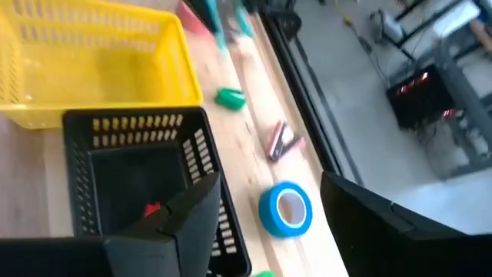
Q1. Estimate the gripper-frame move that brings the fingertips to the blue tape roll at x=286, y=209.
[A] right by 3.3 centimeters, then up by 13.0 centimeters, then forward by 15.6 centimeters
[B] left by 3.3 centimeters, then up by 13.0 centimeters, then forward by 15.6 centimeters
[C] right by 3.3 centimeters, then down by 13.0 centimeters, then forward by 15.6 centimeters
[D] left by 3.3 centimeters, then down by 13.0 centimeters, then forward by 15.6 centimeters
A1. C

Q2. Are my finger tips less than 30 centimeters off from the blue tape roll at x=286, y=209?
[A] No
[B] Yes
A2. B

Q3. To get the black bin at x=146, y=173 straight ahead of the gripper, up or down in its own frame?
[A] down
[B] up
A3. A

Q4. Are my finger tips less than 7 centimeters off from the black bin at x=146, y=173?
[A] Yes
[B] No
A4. B

